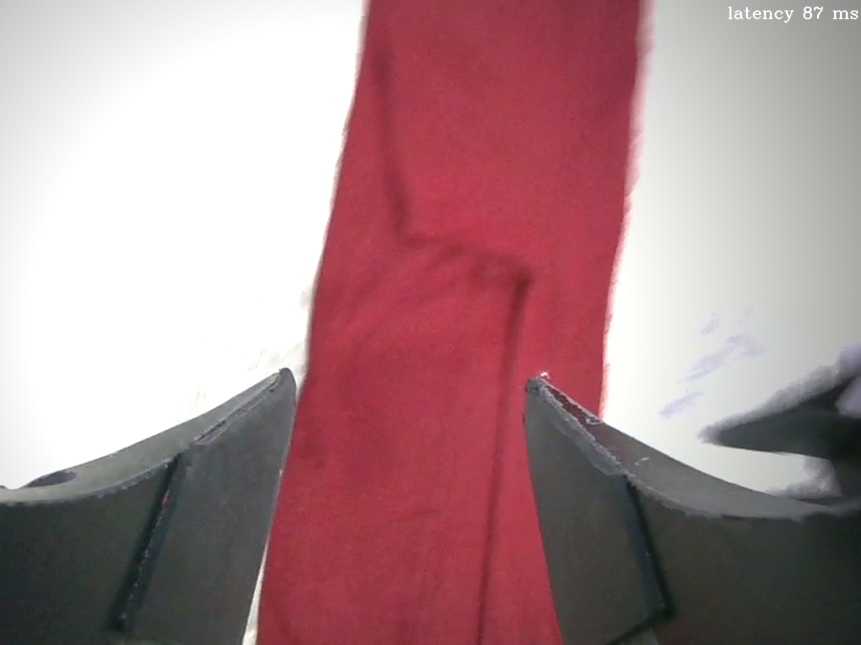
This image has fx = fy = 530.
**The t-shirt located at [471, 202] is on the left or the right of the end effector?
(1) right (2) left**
(1)

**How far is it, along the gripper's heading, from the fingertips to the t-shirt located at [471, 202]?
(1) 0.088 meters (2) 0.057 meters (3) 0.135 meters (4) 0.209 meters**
(4)

